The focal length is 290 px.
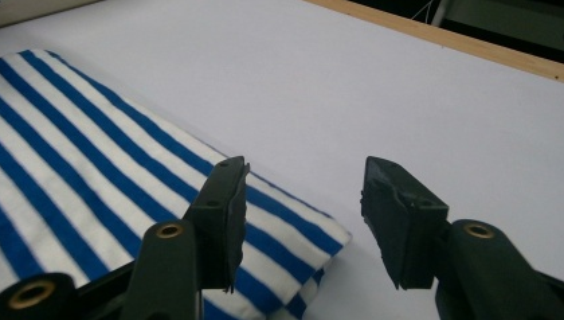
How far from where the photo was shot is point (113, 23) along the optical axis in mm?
328

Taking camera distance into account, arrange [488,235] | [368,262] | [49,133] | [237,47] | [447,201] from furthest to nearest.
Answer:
[237,47]
[49,133]
[447,201]
[368,262]
[488,235]

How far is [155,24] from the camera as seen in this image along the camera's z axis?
32.9 centimetres

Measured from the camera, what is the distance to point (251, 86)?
0.843ft

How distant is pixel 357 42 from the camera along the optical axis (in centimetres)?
32.3

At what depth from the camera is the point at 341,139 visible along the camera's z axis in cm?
21.8

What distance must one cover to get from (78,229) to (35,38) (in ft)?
0.84

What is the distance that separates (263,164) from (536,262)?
0.544 feet

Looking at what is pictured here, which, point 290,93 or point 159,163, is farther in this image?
point 290,93

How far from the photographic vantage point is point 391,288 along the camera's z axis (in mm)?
148

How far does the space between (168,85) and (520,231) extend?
276 millimetres

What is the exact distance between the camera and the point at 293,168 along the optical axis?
0.20 m

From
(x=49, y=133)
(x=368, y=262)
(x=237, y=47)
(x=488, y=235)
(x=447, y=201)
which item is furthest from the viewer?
(x=237, y=47)

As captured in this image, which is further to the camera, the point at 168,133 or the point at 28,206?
the point at 168,133

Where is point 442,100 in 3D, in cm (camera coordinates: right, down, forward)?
(14.2, -5.3, 25.7)

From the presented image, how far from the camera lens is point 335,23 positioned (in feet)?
1.15

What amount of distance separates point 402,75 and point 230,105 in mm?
167

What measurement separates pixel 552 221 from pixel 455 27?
1583 millimetres

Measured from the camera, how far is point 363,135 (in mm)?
222

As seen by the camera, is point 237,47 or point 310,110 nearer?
point 310,110

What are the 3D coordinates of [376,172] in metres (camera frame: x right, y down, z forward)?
(0.030, 0.004, 0.092)

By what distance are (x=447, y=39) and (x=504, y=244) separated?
0.40 meters

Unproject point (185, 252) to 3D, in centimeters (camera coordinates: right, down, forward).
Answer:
(-2.0, 1.9, 6.0)
